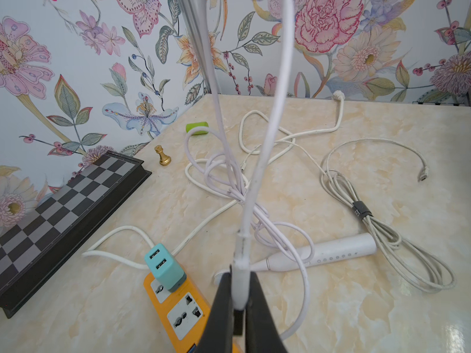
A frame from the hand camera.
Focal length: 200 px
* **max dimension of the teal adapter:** 6 cm
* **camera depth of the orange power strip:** 24 cm
